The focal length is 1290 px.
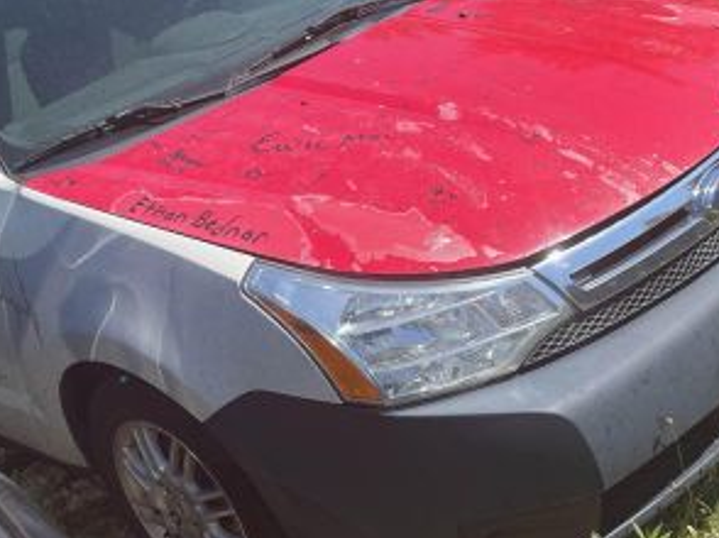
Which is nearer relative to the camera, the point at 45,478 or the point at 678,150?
the point at 678,150

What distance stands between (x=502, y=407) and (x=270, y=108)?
1047mm

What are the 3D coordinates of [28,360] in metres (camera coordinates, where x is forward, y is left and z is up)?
(3.00, 0.78, -0.22)

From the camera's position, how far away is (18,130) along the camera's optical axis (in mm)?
3112

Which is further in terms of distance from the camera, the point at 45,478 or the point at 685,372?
the point at 45,478

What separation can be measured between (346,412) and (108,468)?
917 millimetres

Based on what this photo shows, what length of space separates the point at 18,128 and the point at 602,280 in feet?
4.90

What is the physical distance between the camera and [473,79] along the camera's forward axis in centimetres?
299

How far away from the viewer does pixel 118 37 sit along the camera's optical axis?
3411 millimetres

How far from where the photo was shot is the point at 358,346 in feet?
7.68

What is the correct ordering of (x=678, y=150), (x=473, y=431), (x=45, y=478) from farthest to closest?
1. (x=45, y=478)
2. (x=678, y=150)
3. (x=473, y=431)

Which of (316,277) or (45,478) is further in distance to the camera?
(45,478)

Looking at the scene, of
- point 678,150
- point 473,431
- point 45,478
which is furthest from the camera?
point 45,478

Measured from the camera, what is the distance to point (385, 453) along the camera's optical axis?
2.32 m

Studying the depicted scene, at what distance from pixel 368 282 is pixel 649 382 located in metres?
0.56

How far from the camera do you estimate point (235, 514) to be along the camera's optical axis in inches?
105

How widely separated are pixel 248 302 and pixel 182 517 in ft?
2.25

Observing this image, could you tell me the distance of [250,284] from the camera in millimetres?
2443

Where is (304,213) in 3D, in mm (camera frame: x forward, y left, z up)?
(2558, 109, 109)

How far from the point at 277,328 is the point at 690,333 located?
80 centimetres

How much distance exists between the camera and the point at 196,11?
3.54 meters

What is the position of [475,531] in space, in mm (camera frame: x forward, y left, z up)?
(2372, -215, -487)

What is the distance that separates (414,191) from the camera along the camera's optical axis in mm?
2581
